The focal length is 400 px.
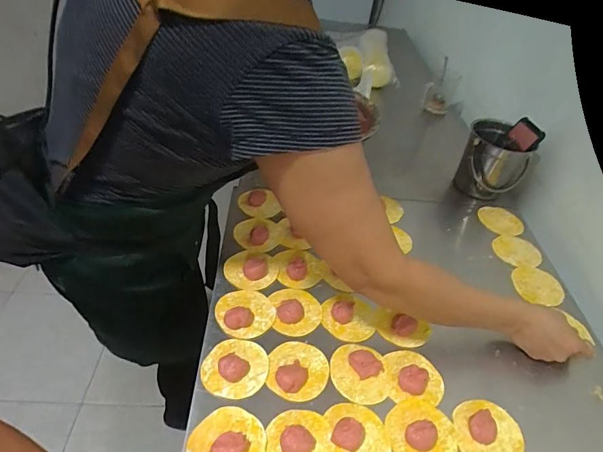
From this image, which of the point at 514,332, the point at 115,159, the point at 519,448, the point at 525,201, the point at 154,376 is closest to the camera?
the point at 115,159

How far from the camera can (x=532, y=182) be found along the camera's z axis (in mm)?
840

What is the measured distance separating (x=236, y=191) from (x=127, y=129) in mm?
338

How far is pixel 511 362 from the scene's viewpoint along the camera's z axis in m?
0.58

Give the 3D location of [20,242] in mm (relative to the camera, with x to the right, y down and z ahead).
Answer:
(-360, 21, 512)

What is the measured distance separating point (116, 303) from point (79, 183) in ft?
0.71

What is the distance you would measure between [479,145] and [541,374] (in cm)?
42.7

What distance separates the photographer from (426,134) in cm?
117.0

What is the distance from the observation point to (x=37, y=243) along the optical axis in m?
0.51

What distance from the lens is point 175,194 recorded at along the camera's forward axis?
1.608 feet

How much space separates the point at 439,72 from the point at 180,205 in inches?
31.42

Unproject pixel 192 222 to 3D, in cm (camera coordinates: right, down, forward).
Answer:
(-15.4, -0.4, 56.4)

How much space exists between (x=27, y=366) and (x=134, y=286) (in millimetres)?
1121

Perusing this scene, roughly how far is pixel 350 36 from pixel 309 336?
3.054 ft

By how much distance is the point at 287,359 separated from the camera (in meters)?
0.54

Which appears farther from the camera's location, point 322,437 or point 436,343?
point 436,343

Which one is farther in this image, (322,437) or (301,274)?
(301,274)

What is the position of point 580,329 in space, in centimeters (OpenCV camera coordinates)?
(42.4, 15.7, 60.7)

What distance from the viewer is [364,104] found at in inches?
32.38

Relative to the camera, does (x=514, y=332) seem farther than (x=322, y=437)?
Yes

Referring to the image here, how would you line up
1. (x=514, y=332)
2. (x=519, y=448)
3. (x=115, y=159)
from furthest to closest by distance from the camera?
1. (x=514, y=332)
2. (x=519, y=448)
3. (x=115, y=159)

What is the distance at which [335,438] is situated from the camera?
1.536 ft

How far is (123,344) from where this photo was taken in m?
0.74
